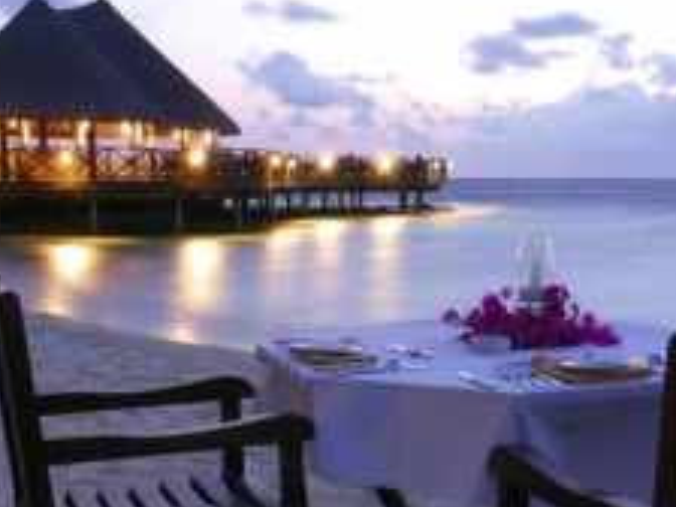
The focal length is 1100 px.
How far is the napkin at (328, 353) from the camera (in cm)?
243.2
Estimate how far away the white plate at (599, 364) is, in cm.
228.7
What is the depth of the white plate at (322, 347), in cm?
251.3
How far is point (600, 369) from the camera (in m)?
2.195
